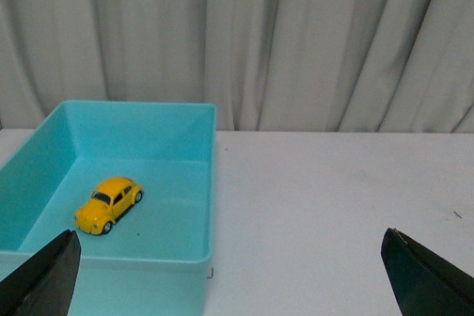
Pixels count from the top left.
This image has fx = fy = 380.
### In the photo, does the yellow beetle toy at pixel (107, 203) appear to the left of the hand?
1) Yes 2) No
1

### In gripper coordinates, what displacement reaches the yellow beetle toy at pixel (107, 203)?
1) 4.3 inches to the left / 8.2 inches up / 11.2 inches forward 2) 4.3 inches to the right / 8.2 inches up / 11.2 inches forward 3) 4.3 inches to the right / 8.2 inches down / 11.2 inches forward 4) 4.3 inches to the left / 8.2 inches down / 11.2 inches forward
4

